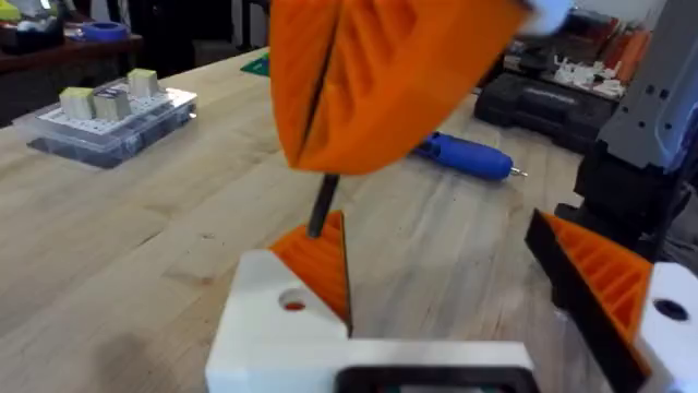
The distance between the camera and the surface at (110, 369) comes out to 273 mm.
The scene depth at the surface at (117, 320) is 302 mm.
Depth-wise, the surface at (380, 260) exceeds the surface at (43, 369) by 142 mm.
The surface at (155, 179) sits 448 mm from the camera.
In camera coordinates, the surface at (75, 374) has a depth of 266 mm.
The estimated depth of the surface at (588, 120) from the camera is 699 mm.
